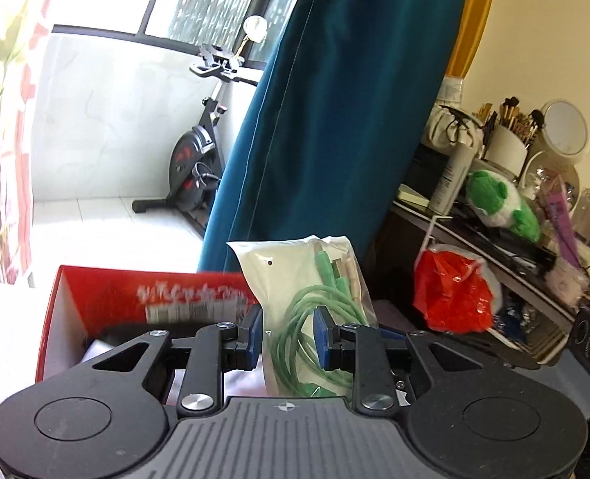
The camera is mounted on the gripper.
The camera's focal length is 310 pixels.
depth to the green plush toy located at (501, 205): 0.503 m
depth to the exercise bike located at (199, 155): 1.524 m
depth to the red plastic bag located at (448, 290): 0.428 m
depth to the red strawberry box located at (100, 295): 0.293 m
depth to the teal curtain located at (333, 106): 0.423 m
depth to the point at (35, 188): 1.326 m
